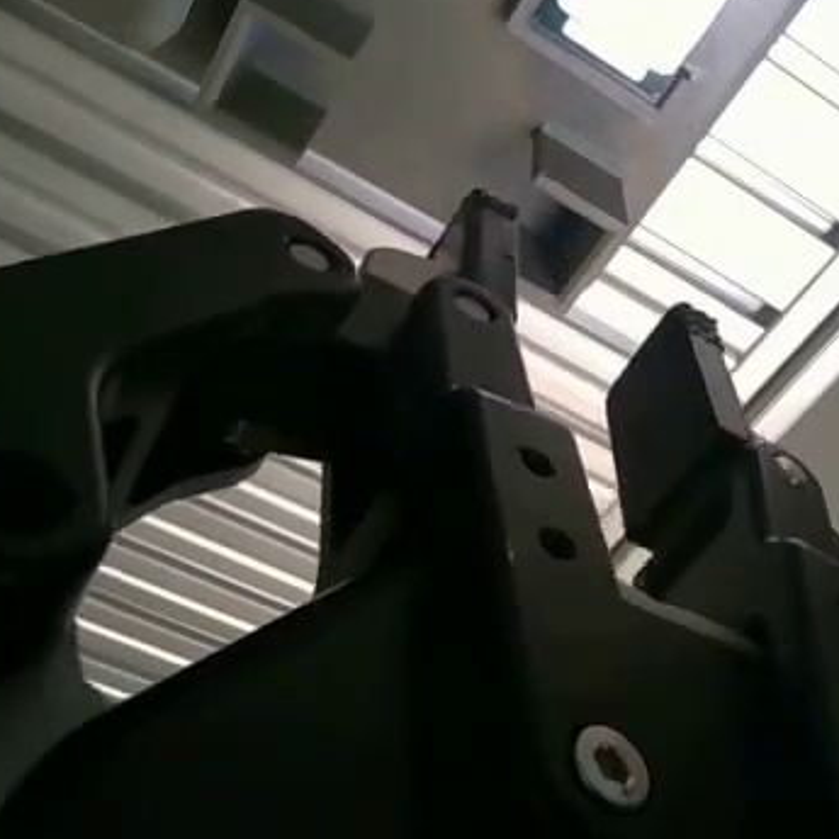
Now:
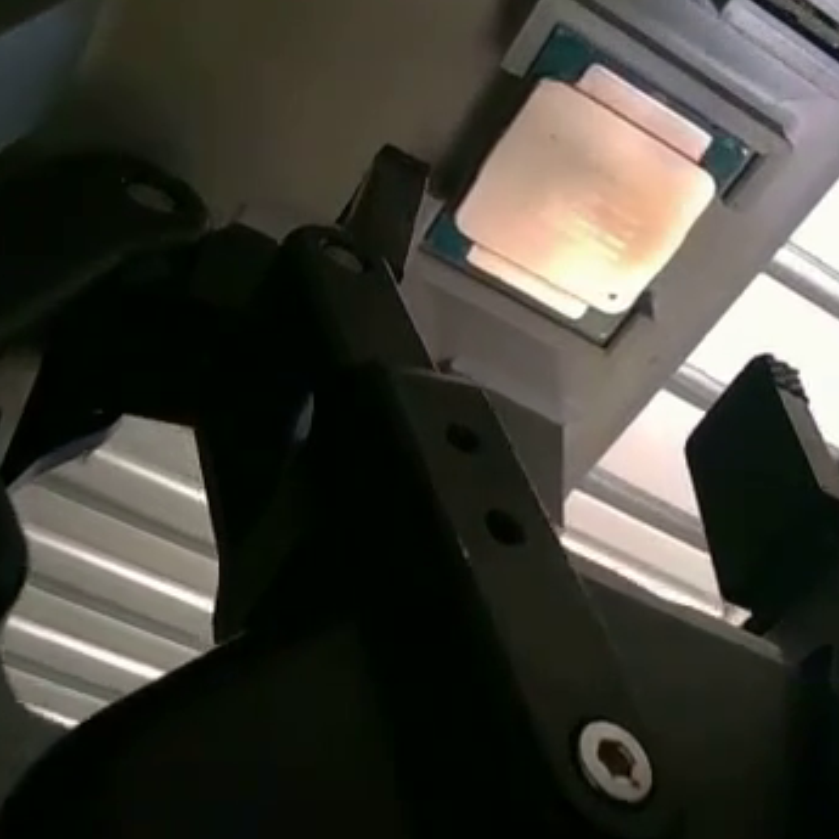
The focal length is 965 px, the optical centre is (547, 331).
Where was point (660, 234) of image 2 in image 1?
[700, 12]
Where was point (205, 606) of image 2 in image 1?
hidden
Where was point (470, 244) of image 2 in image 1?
[566, 18]
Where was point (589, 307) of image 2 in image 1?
[648, 70]
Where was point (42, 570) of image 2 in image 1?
hidden
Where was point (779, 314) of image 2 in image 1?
[780, 95]
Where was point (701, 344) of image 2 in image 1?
[723, 119]
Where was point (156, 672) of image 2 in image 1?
hidden
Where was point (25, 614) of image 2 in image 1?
hidden
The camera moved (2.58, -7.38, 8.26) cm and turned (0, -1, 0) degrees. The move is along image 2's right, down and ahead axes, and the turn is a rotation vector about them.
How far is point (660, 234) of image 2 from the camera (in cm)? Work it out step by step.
Same point in image 1: (700, 12)
Lens distortion: small
Corrected for the turn = (700, 12) rotated by (0, 1, 0) degrees = (717, 11)
Shift in y = 11 − 234 = -223 px
Pixels from centre = 11 − 331 = -320 px
Depth = (focal length × move down − pixels from centre × move ahead) ÷ shift = (965 × (-7.38) − (-320) × 8.26) ÷ (-223) = (-7121.7 − (-2643.2)) ÷ (-223) = -4478.5 ÷ (-223) = 20.1 cm
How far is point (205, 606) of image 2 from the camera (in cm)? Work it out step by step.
Same point in image 1: hidden, so can't triangulate
Estimated depth ≈ 28.5 cm
